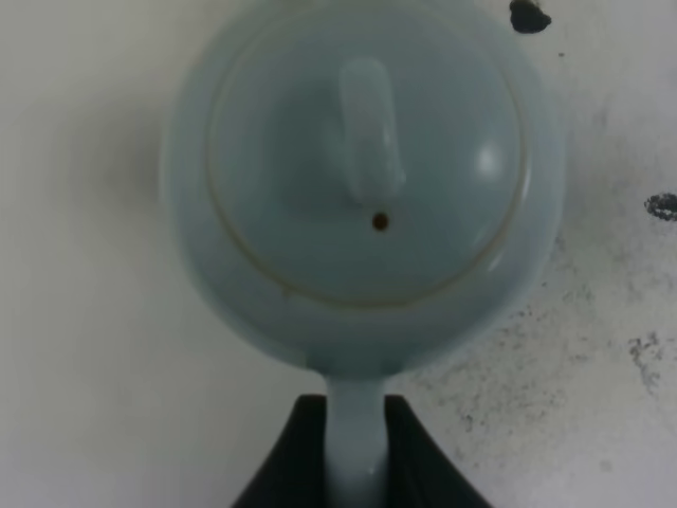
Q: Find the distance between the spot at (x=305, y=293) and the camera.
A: 6.5 inches
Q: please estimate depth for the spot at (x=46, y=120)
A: 8.4 inches
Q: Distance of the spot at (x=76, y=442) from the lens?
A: 8.6 inches
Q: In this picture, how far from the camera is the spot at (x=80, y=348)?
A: 8.5 inches
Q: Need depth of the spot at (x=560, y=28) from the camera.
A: 7.4 inches
